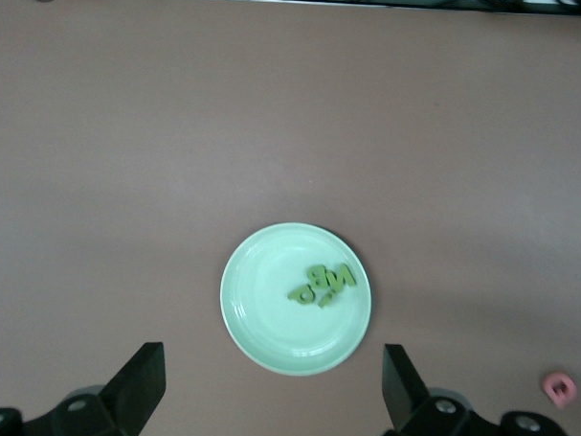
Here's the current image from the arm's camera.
How much is the distance from the surface at (x=513, y=424) to the surface at (x=526, y=80), in metres?
=> 0.482 meters
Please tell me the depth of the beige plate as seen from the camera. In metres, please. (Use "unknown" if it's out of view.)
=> unknown
